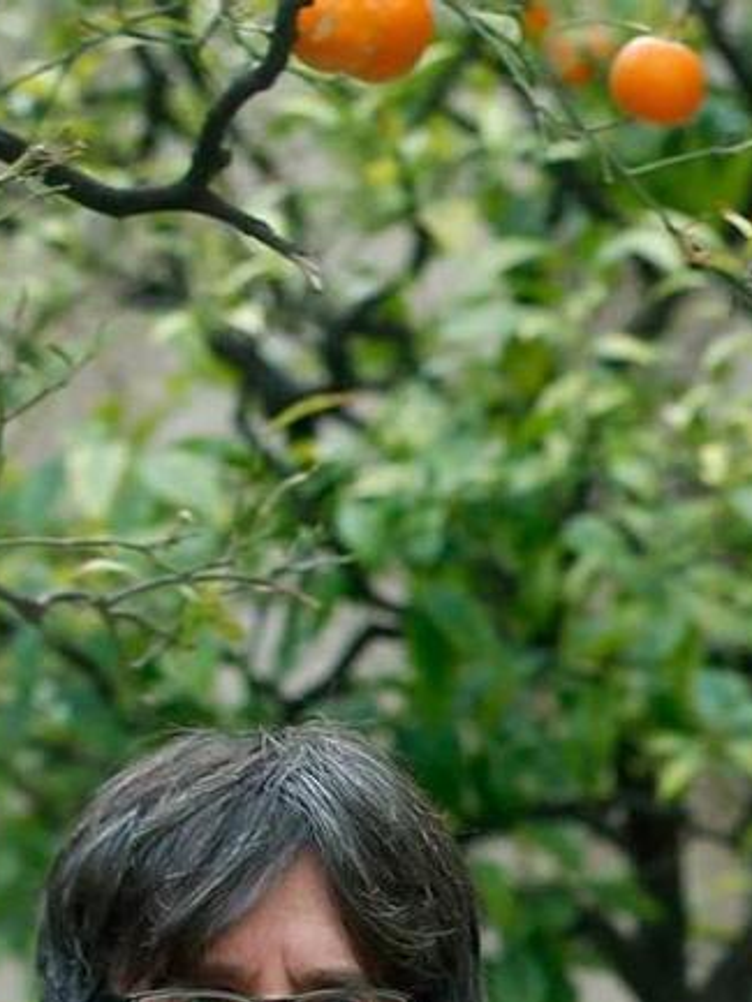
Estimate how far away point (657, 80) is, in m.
9.238
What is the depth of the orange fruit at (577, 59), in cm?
1196.2
